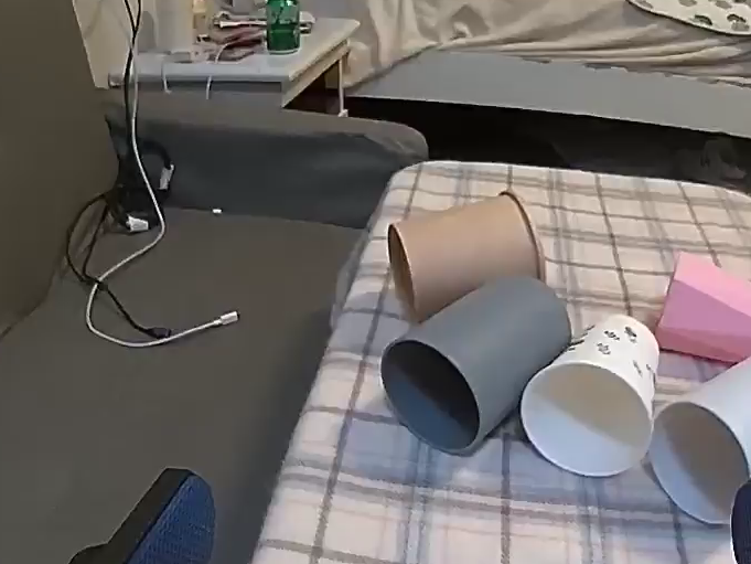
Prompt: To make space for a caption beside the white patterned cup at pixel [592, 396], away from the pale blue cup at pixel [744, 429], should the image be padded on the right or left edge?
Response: left

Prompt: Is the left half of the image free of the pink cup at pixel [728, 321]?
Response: yes

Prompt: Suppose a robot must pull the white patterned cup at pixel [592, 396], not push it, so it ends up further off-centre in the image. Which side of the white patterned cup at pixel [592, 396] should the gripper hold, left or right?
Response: right

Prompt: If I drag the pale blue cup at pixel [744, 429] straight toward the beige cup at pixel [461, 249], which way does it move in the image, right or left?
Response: left

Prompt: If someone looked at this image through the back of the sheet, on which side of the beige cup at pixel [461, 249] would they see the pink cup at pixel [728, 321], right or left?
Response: left

